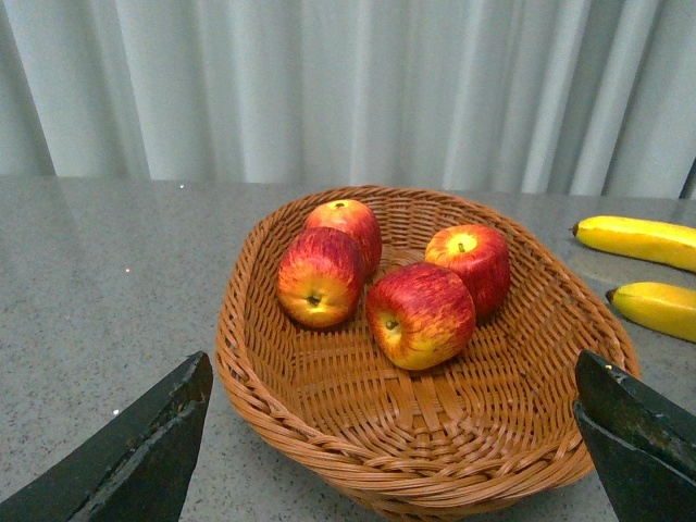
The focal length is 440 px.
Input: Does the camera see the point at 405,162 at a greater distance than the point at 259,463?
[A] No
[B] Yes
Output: [B] Yes
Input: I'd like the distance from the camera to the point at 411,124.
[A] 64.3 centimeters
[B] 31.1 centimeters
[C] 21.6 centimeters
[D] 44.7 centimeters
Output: [A] 64.3 centimeters
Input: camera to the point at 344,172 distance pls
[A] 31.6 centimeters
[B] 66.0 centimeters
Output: [B] 66.0 centimeters
